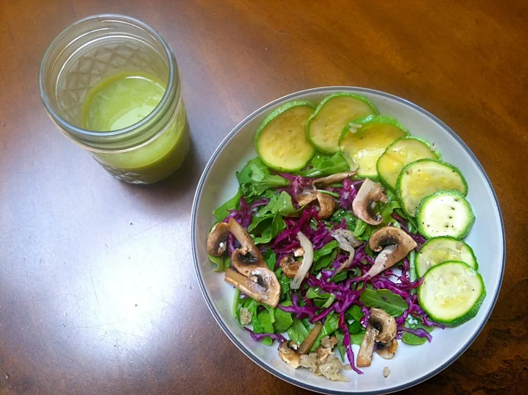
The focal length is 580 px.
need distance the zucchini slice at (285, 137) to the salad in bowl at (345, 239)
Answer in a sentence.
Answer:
I get 0.074 meters.
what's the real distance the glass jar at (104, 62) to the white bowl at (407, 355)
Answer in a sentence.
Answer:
That's roughly 0.255 meters.
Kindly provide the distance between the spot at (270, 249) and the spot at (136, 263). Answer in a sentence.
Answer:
The distance is about 0.090 meters.
